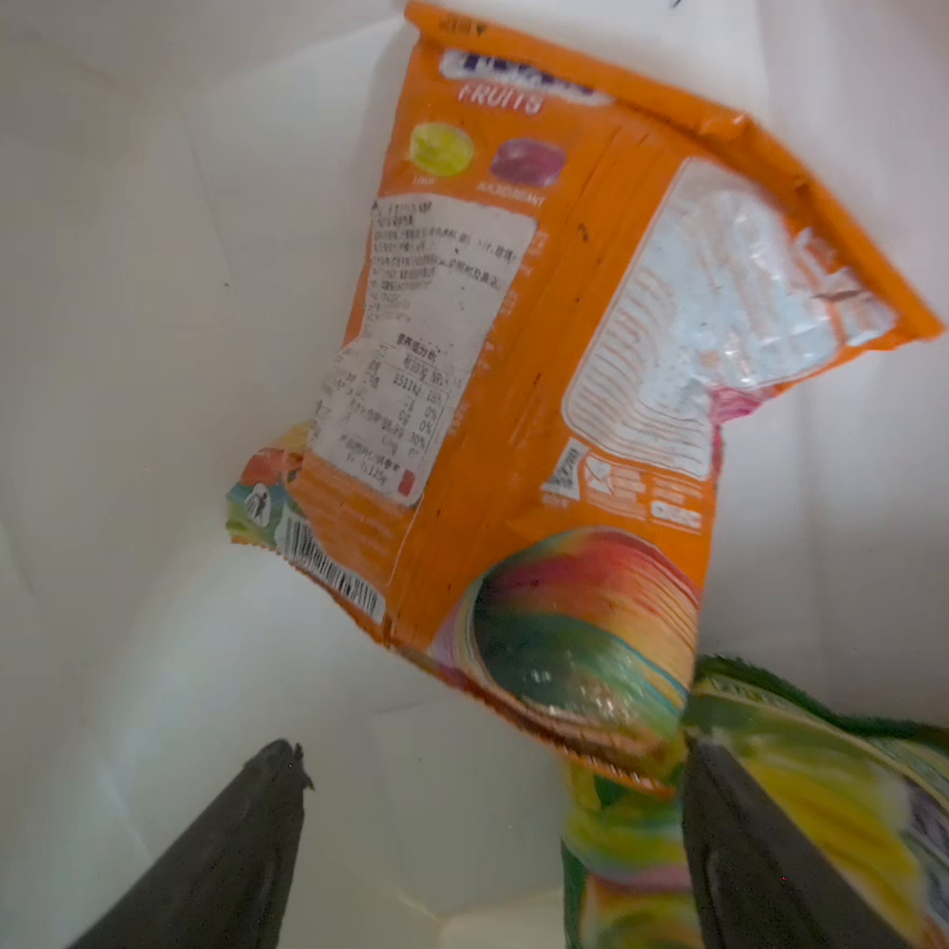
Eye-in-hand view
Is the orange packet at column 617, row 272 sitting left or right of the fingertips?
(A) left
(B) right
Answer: (B) right
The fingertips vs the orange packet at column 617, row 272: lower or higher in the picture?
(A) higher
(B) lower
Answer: (B) lower
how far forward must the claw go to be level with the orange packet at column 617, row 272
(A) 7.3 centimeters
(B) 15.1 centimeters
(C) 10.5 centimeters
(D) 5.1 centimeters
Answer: (D) 5.1 centimeters
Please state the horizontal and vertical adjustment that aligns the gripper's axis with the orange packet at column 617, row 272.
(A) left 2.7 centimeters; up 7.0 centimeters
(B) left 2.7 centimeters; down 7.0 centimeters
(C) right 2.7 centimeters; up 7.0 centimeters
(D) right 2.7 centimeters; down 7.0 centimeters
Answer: (C) right 2.7 centimeters; up 7.0 centimeters
